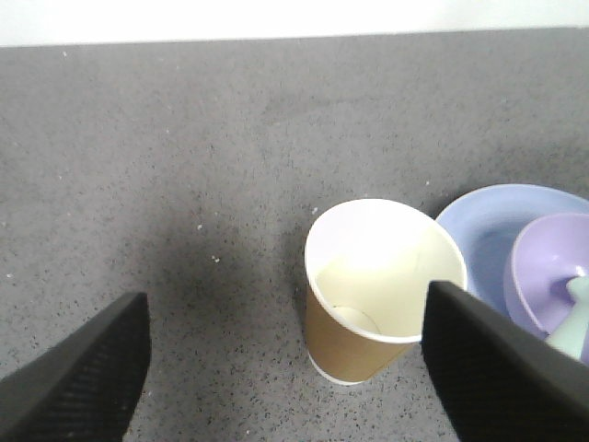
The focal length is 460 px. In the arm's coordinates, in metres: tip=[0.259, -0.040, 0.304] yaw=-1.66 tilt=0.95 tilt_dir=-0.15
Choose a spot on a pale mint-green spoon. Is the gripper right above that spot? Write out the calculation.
Pale mint-green spoon: pixel (567, 338)
Going straight down, the gripper lands at: (249, 428)
Offset right in the picture: about 0.199 m
Offset up in the picture: about 0.047 m
Picture right, in the arm's axes = (cos(yaw), sin(yaw)) = (cos(-1.66), sin(-1.66)) = (-0.089, -0.996)
Picture up, in the arm's axes = (-sin(yaw), cos(yaw)) = (0.996, -0.089)
Move = offset right * picture right + offset up * picture up = 0.199 * (-0.089, -0.996) + 0.047 * (0.996, -0.089) = (0.029, -0.202) m
Goal = tip + move = (0.259, -0.040) + (0.029, -0.202) = (0.288, -0.242) m
Distance to move = sqrt(0.029^2 + (-0.202)^2) = 0.204 m
Lined up (within 0.02 m)? 0.204 >= 0.02, so no
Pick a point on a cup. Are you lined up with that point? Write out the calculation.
Cup: pixel (375, 252)
Going straight down, the gripper lands at: (249, 428)
Offset right in the picture: about 0.073 m
Offset up in the picture: about 0.093 m
Picture right, in the arm's axes = (cos(yaw), sin(yaw)) = (cos(-1.66), sin(-1.66)) = (-0.089, -0.996)
Picture up, in the arm's axes = (-sin(yaw), cos(yaw)) = (0.996, -0.089)
Move = offset right * picture right + offset up * picture up = 0.073 * (-0.089, -0.996) + 0.093 * (0.996, -0.089) = (0.086, -0.081) m
Goal = tip + move = (0.259, -0.040) + (0.086, -0.081) = (0.345, -0.121) m
Distance to move = sqrt(0.086^2 + (-0.081)^2) = 0.118 m
Lined up (within 0.02 m)? 0.118 >= 0.02, so no
